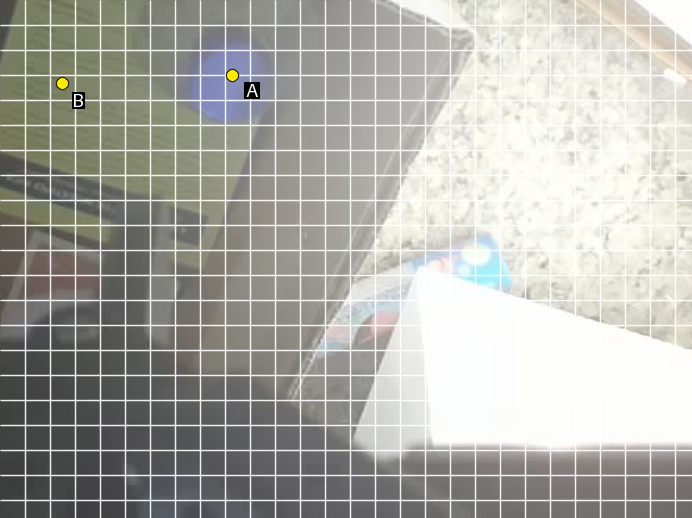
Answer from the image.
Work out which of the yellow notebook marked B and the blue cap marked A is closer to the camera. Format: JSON {"result": "blue cap"}
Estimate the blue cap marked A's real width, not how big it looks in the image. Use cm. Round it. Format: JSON {"result_cm": 3}
